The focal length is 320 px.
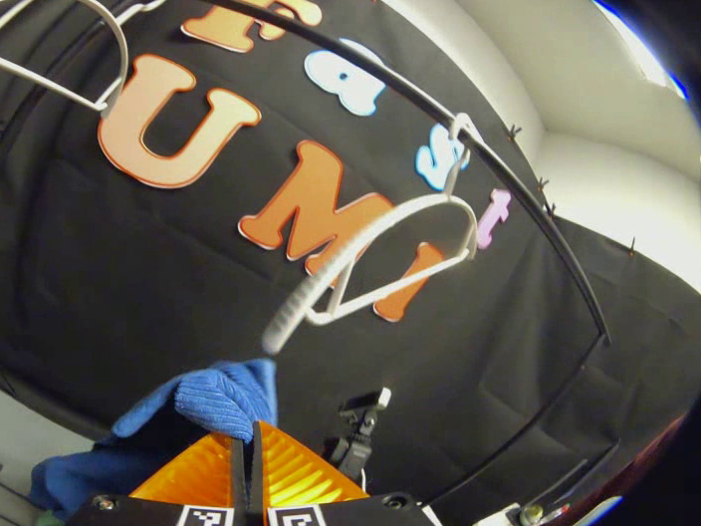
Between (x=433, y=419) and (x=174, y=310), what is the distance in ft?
3.427

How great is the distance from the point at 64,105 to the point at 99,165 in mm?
213

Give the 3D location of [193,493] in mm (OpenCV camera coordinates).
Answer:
(-42, 85, 67)

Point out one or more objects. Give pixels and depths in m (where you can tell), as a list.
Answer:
- rail (395, 78): 0.246 m
- garment (214, 397)

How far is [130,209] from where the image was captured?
56.8 cm

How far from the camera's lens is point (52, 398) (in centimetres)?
60.2

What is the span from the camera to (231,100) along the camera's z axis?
585 mm

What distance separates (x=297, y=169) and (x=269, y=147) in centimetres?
8.6

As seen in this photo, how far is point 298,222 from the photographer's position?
741mm

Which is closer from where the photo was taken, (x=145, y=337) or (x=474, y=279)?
(x=145, y=337)

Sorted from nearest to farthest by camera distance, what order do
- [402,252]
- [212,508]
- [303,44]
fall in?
1. [212,508]
2. [303,44]
3. [402,252]

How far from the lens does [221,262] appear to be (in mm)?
696

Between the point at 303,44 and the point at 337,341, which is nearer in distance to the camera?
the point at 303,44

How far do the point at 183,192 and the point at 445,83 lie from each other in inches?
39.88

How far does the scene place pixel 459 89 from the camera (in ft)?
3.279

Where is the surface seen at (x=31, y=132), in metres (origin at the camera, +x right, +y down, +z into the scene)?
(-0.686, -0.364, 0.390)

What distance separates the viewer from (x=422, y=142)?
0.863m

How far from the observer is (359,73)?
0.720 metres
